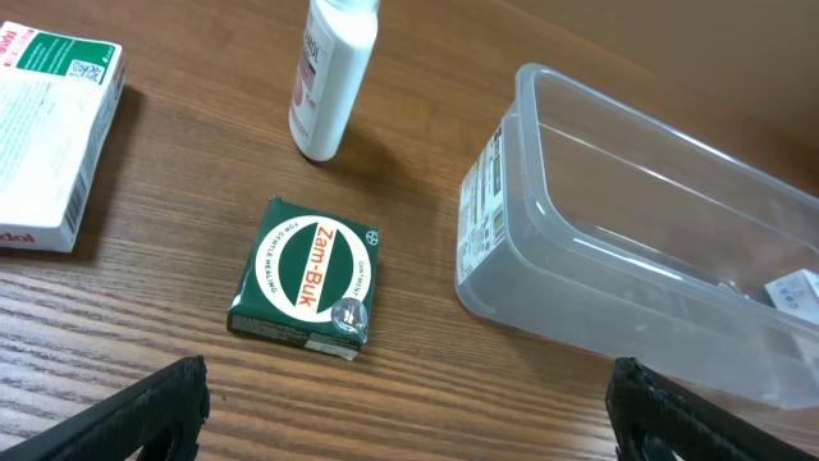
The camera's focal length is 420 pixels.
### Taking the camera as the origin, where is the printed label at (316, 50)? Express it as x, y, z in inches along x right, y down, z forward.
(-1.9, -3.6, 8.2)

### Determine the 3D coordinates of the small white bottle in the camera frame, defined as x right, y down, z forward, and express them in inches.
(-1.8, -2.8, 9.1)

